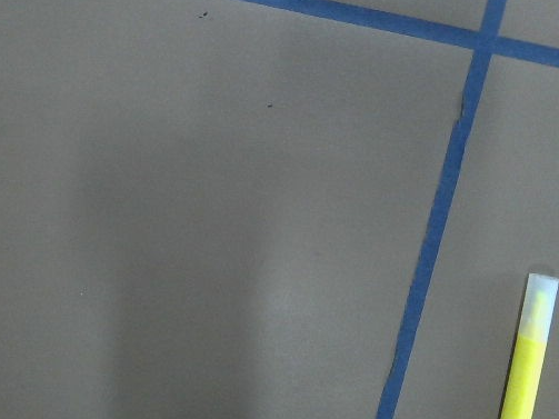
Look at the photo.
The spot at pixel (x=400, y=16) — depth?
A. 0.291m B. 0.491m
A. 0.291m
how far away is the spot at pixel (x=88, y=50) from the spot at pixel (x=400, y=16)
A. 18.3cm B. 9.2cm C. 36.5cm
A. 18.3cm
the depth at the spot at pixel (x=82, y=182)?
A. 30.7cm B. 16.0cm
A. 30.7cm
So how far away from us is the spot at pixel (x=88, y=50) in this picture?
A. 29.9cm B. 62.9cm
A. 29.9cm
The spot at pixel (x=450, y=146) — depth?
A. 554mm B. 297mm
B. 297mm
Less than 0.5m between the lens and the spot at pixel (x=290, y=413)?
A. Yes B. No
A. Yes
